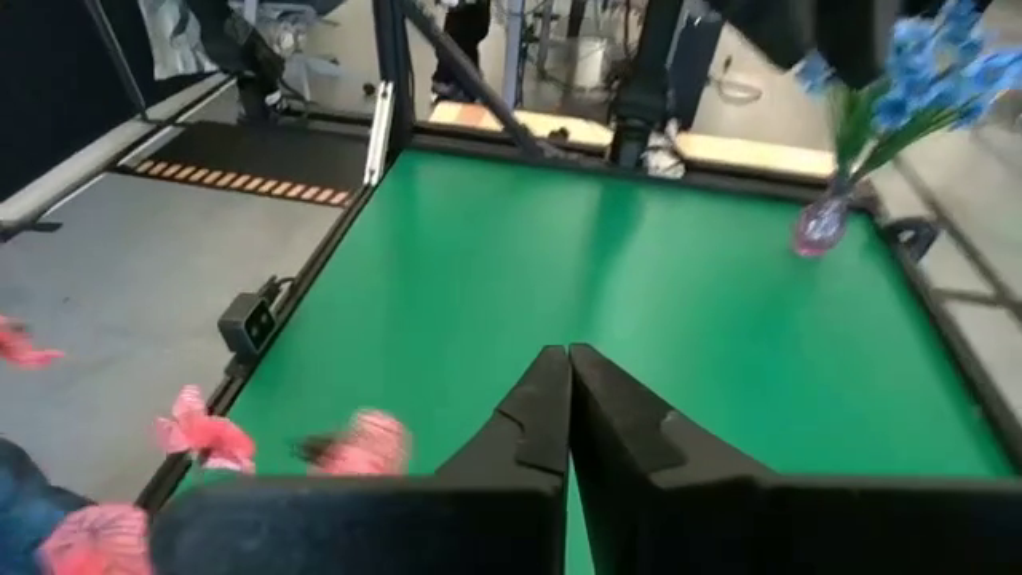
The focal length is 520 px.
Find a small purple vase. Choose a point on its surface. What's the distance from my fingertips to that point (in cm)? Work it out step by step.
Where the fingertips would meet: pixel (559, 372), depth ≈ 10.9 cm
Small purple vase: pixel (821, 222), depth ≈ 66.0 cm
Ahead = object depth - fingertip depth = 66.0 - 10.9 = 55.1 cm
Right of the fingertips ≈ 39.0 cm
Down from the fingertips ≈ -9.6 cm
Straight-line distance = √(ahead² + right² + down²) = √(55.1² + 39.0² + (-9.6)²) = 68.2 cm
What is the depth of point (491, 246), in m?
0.667
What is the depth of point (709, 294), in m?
0.628
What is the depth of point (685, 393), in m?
0.520
